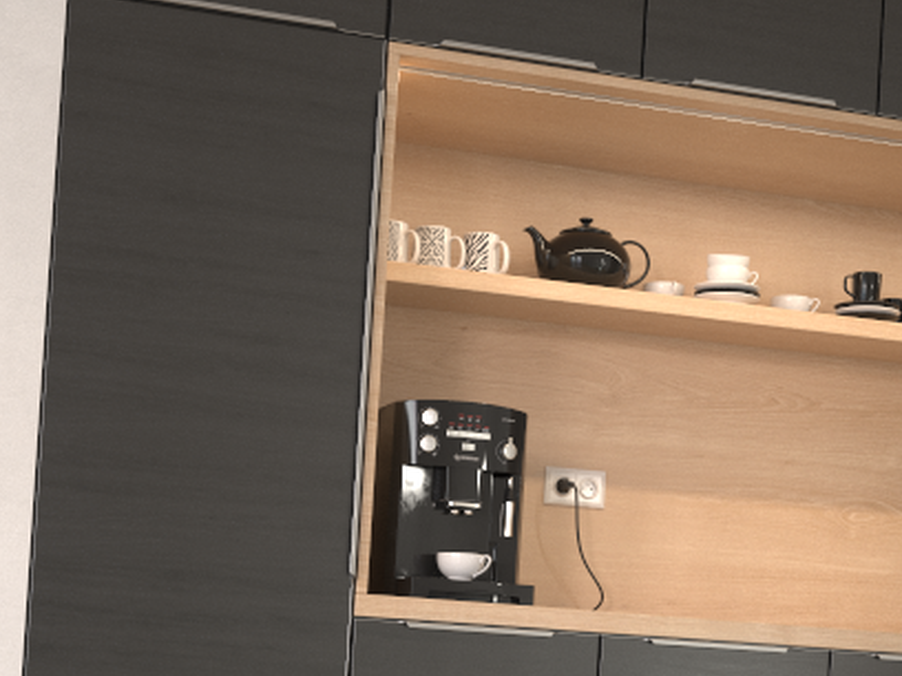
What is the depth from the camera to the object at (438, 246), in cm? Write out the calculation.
Edge pixels: (384, 239), (509, 255)
Actual size across the line of sight ≈ 26.9 cm
Apparent size = √((509 - 384)² + (255 - 239)²) = 126 px
Focal length ≈ 1960 px
Depth = focal length · actual size / apparent size = 1960 · 26.9 / 126 = 418.4 cm
